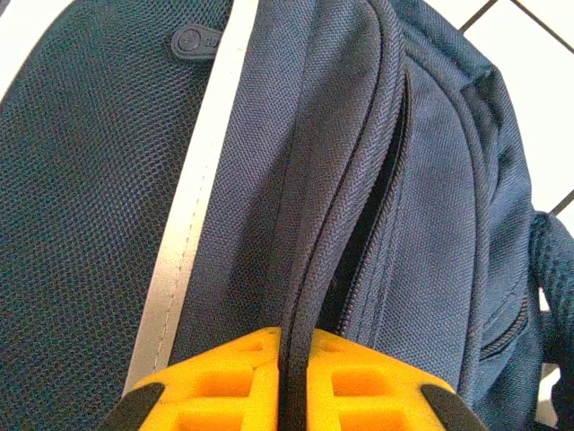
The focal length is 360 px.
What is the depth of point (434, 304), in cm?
11.1
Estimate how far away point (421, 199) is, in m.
0.122
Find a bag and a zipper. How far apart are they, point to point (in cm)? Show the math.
Bag: pixel (373, 219), depth ≈ 10.4 cm
Zipper: pixel (499, 345), depth ≈ 13.4 cm
Gap across the image ≈ 7.3 cm
Depth gap = 13.4 - 10.4 = 3.0 cm
Total distance = √(gap across the image² + depth gap²) = √(7.3² + 3.0²) = 7.9 cm
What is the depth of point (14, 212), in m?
0.126
